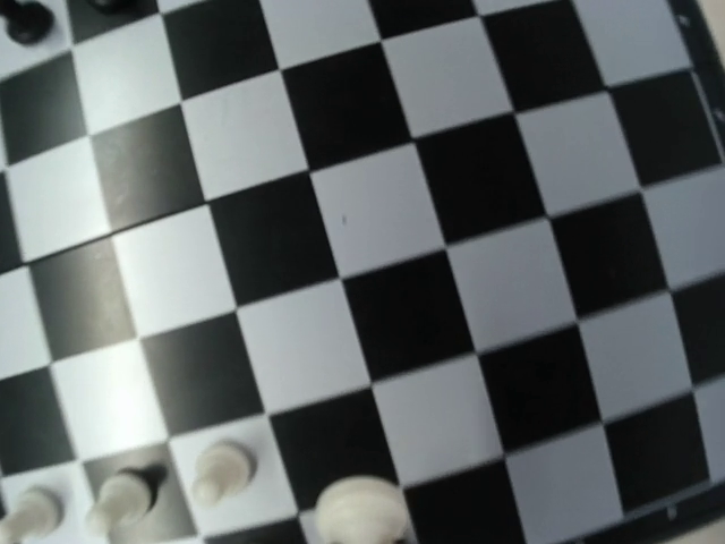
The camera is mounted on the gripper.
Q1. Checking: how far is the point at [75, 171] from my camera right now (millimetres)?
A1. 168 mm

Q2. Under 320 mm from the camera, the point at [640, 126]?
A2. yes

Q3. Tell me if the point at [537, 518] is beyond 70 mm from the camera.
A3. yes

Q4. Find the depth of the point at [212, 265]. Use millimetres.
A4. 166 mm

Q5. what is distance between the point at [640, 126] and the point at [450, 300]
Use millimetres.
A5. 81 mm

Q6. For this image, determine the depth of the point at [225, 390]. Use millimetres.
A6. 165 mm

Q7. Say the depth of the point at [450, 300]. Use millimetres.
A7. 164 mm

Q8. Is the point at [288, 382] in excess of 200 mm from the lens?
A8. no

